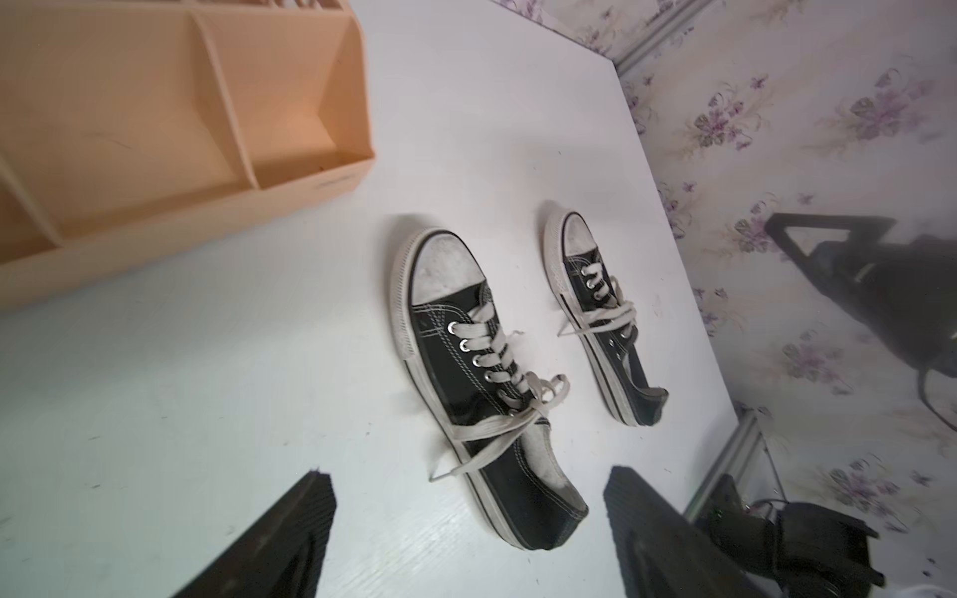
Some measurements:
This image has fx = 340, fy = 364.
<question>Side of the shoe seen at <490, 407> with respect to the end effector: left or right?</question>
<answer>Right</answer>
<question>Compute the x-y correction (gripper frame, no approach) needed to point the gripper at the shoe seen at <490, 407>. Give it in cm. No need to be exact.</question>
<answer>1 centimeter to the right; 11 centimeters down</answer>
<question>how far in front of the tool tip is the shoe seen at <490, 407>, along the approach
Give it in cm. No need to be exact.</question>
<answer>14 centimeters</answer>
